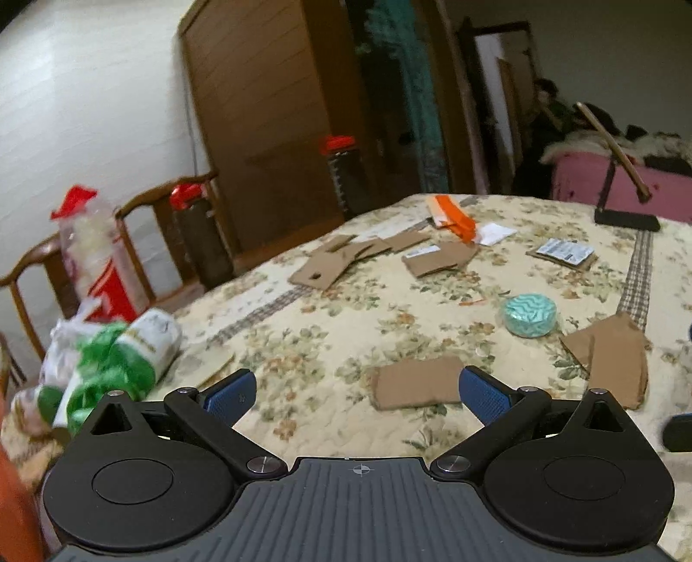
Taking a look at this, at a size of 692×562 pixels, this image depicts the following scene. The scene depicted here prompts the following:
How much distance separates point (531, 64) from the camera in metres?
2.29

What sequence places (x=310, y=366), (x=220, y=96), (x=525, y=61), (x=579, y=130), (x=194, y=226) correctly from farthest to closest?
(x=525, y=61)
(x=579, y=130)
(x=220, y=96)
(x=194, y=226)
(x=310, y=366)

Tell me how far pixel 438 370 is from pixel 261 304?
24.8 centimetres

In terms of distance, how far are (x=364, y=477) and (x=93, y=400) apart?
0.870 ft

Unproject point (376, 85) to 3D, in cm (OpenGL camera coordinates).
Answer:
(5.6, 67.9, -90.7)

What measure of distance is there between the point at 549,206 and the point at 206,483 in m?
0.58

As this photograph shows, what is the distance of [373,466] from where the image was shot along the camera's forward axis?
0.202 ft

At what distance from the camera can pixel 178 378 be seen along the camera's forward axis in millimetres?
268

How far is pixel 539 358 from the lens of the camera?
0.20 metres

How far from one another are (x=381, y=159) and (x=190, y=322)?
0.77 metres

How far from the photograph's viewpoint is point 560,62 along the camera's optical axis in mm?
2088

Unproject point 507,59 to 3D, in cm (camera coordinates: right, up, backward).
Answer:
(152.2, 239.0, -242.4)

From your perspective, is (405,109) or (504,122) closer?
(405,109)

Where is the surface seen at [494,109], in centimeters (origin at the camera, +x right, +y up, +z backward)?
(122.5, 164.7, -239.4)

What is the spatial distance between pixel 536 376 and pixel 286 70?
96.9 centimetres

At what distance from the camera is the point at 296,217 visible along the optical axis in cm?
108.4

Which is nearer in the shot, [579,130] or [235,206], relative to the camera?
[235,206]

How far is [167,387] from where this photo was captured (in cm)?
25.7

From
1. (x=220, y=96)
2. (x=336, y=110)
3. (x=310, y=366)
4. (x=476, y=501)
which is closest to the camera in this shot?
(x=476, y=501)

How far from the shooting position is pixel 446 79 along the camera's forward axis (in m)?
1.15

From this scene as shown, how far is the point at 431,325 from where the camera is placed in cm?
27.3

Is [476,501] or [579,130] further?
[579,130]

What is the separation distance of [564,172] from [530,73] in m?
1.93
